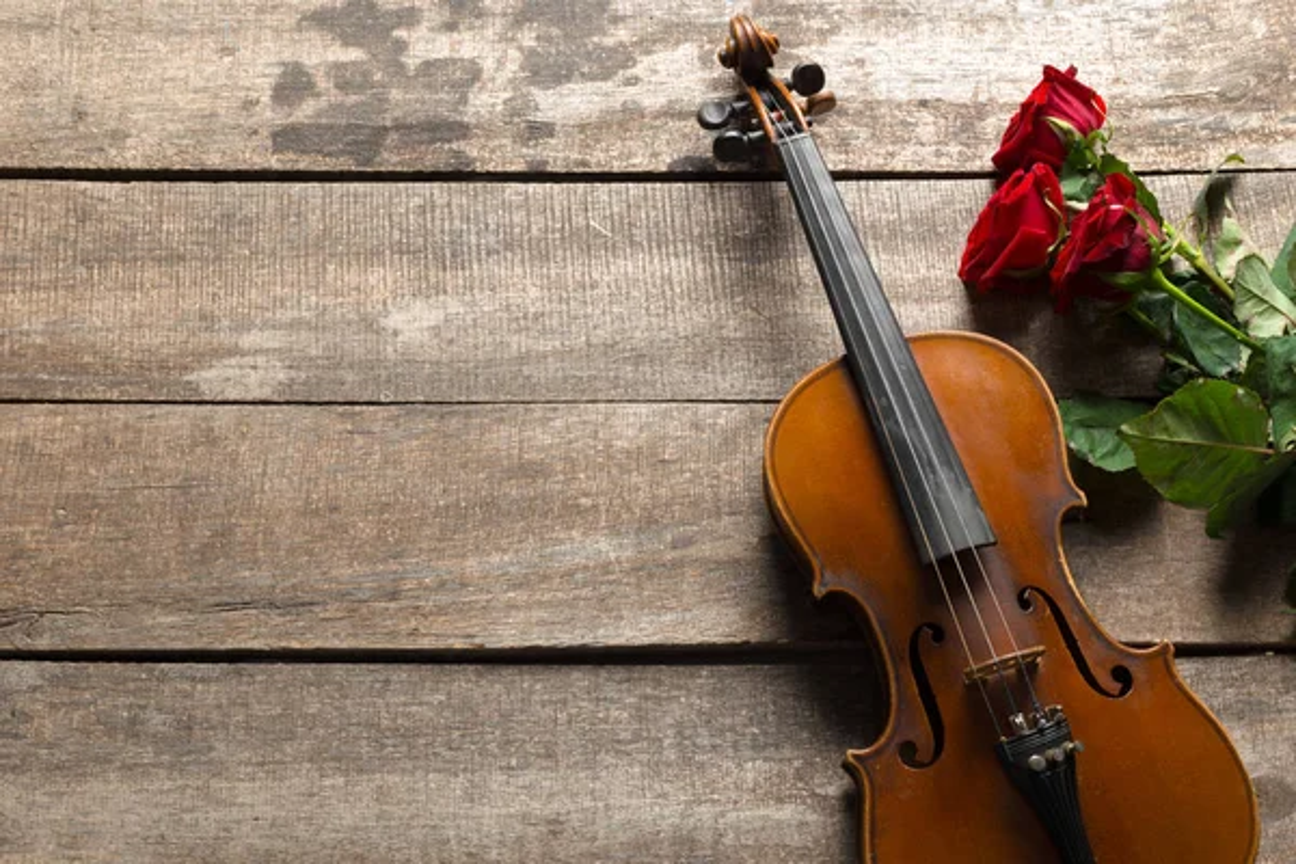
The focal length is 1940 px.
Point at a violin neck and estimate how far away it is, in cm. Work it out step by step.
Pixel: (886, 368)
Edges: (791, 139), (960, 549)
Apparent size = √((960 − 791)² + (549 − 139)²) = 443 px
Actual size ≈ 25.0 cm
Depth = focal length × actual size ÷ apparent size = 1940 × 25.0 ÷ 443 = 109.5 cm
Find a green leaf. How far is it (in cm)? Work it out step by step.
Pixel: (1199, 441)
Edges: (1137, 465), (1266, 415)
Apparent size = √((1266 − 1137)² + (465 − 415)²) = 138 px
Actual size ≈ 7.7 cm
Depth = focal length × actual size ÷ apparent size = 1940 × 7.7 ÷ 138 = 108.2 cm
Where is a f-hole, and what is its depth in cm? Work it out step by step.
Pixel: (925, 700)
Edges: (923, 767), (925, 625)
Apparent size = √((925 − 923)² + (767 − 625)²) = 142 px
Actual size ≈ 7.6 cm
Depth = focal length × actual size ÷ apparent size = 1940 × 7.6 ÷ 142 = 103.8 cm
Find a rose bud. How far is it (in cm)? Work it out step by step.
Pixel: (1107, 247)
Edges: (1068, 309), (1137, 191)
Apparent size = √((1137 − 1068)² + (309 − 191)²) = 137 px
Actual size ≈ 8.0 cm
Depth = focal length × actual size ÷ apparent size = 1940 × 8.0 ÷ 137 = 113.3 cm
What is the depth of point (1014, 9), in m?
1.283
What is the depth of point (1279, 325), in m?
1.133
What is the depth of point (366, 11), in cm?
127.2
